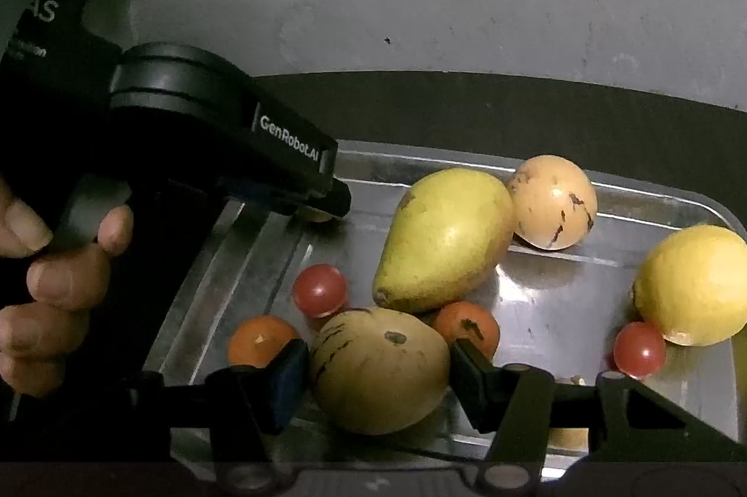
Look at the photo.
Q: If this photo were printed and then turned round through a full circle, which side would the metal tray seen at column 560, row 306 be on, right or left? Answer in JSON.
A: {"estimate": "right"}
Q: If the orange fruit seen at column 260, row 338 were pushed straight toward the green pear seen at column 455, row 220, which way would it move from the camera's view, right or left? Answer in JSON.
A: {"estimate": "right"}
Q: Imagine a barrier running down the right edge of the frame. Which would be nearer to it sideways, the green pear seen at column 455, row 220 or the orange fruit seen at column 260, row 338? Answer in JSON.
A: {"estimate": "the green pear"}
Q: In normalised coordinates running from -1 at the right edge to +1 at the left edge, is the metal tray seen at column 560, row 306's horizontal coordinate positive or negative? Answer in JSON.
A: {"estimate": "negative"}
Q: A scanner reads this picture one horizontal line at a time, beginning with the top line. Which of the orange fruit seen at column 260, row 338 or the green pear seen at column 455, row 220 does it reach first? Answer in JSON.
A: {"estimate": "the green pear"}
